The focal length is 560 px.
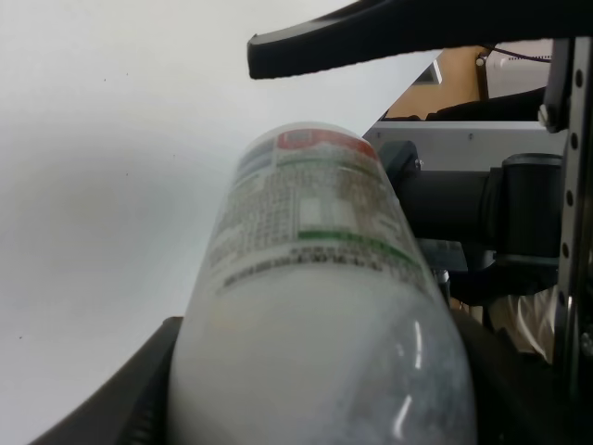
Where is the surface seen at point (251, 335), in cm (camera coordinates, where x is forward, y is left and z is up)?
(8.6, 0.7, -1.7)

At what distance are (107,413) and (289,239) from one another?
1.59 inches

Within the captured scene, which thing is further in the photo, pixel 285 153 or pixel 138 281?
pixel 138 281

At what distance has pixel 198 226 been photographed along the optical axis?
0.41 meters

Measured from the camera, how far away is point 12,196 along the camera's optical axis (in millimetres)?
295

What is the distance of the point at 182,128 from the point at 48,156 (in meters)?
0.10

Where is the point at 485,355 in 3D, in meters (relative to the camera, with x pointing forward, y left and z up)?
(0.090, -0.029, -0.021)

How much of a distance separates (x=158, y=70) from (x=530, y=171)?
11.19 inches

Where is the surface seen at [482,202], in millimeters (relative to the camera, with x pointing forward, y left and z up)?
(469, -151, 17)

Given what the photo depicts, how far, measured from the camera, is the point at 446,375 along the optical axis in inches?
3.50

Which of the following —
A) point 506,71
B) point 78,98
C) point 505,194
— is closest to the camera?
point 78,98

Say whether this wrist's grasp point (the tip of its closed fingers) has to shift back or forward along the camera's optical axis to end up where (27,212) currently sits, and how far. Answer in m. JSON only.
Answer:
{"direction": "forward", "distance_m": 0.183}

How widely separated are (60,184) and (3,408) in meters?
0.12

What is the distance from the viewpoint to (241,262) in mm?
99

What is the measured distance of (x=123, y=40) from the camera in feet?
1.11

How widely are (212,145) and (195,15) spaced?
88 mm

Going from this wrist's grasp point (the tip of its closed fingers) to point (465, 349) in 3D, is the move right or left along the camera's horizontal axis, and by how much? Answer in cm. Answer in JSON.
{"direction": "right", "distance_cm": 2.5}

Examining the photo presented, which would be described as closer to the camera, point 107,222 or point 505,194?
point 107,222

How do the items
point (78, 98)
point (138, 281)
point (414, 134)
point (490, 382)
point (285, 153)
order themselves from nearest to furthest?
1. point (490, 382)
2. point (285, 153)
3. point (78, 98)
4. point (138, 281)
5. point (414, 134)

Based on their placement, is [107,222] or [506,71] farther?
[506,71]

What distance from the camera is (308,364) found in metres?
0.08

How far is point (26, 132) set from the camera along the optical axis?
0.30 m

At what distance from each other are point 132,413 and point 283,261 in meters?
0.03

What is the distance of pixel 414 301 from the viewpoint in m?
0.10

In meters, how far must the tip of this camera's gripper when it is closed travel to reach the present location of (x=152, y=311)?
0.29

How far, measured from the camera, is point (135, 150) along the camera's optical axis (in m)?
0.35

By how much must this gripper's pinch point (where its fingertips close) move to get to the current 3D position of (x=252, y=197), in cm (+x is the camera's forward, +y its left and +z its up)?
(0.0, 1.4, 3.3)
